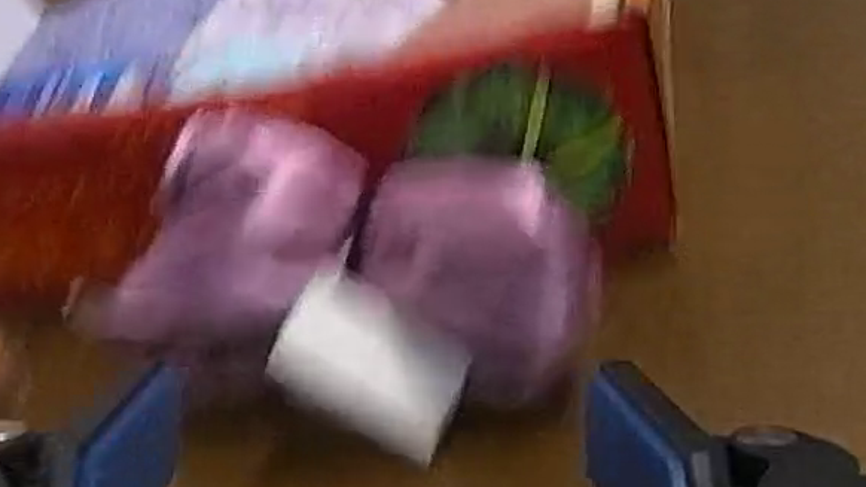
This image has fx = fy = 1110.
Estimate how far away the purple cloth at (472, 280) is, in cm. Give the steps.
Physical size ≈ 4.2 cm
Opposite edges: (422, 326), (564, 197)
Size in the image = √((564 − 422)² + (326 − 197)²) = 192 px
Depth = focal length × physical size ÷ size in the image = 1110 × 4.2 ÷ 192 = 24.3 cm
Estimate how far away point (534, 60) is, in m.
0.266
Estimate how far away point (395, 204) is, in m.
0.248
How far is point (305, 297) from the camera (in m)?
0.244
